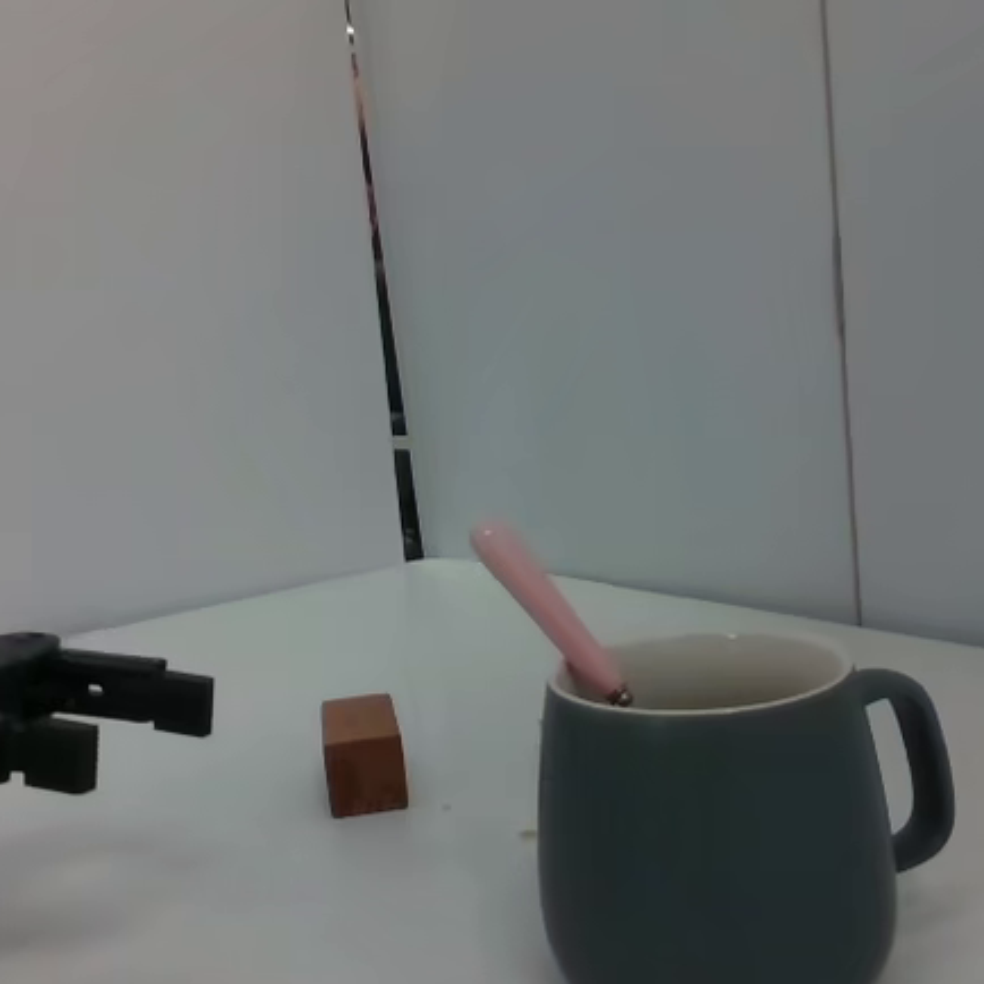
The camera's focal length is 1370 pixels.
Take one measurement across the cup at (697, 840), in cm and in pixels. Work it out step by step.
Physical size ≈ 12.1 cm
Edge pixels: (538, 840), (946, 840)
Size in pixels = 946 - 538 = 408 px
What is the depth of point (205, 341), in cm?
93.4
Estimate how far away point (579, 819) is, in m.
0.365
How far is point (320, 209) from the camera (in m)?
0.968
